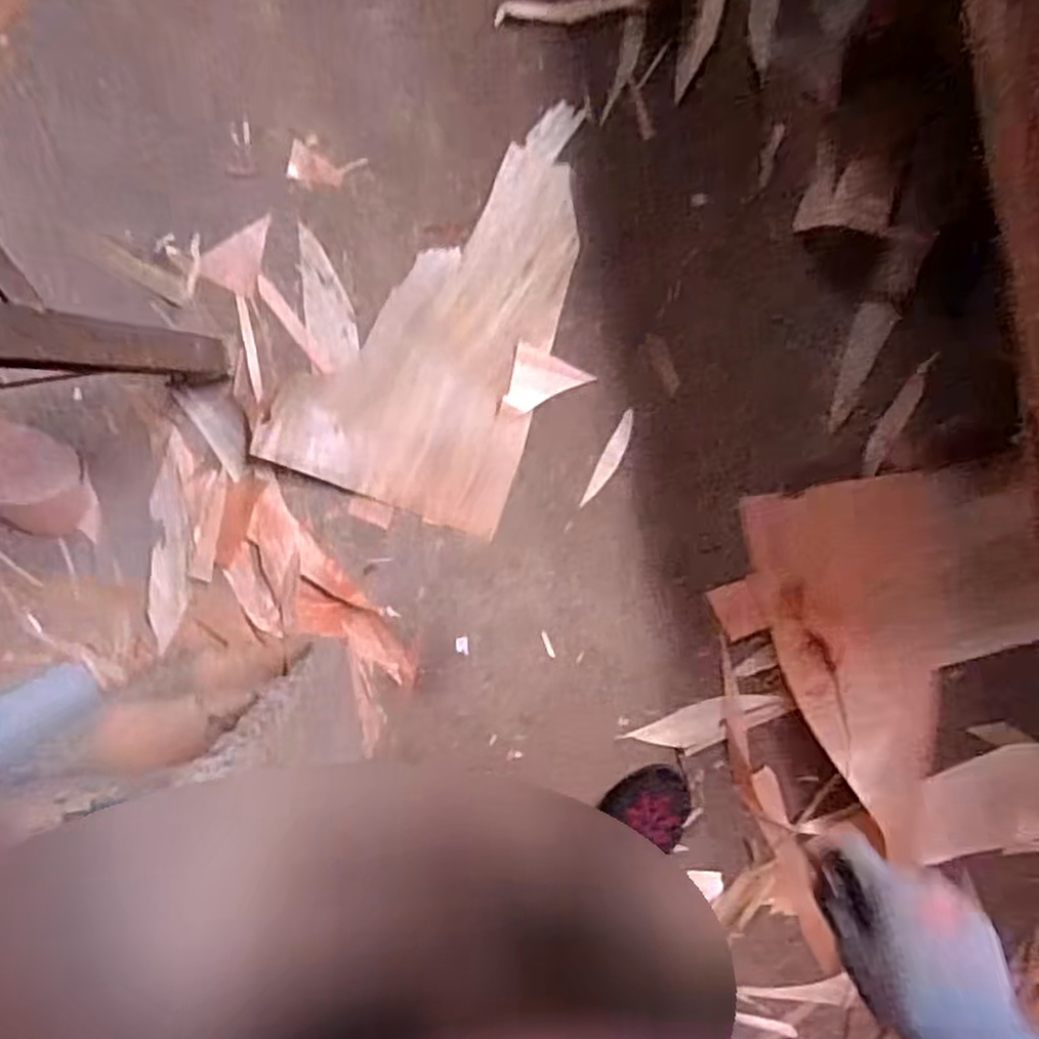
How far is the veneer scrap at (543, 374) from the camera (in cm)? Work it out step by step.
Endpoints: (519, 343), (593, 381)
True size ≈ 9.5 cm
Size in pixels = √((593 - 519)² + (381 - 343)²) = 83 px
Focal length ≈ 780 px
Distance = focal length × true size / size in pixels = 780 × 9.5 / 83 = 89.3 cm
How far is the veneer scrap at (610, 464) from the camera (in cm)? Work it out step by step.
Endpoints: (632, 408), (582, 508)
True size ≈ 12.7 cm
Size in pixels = √((632 - 582)² + (508 - 408)²) = 112 px
Distance = focal length × true size / size in pixels = 780 × 12.7 / 112 = 88.4 cm
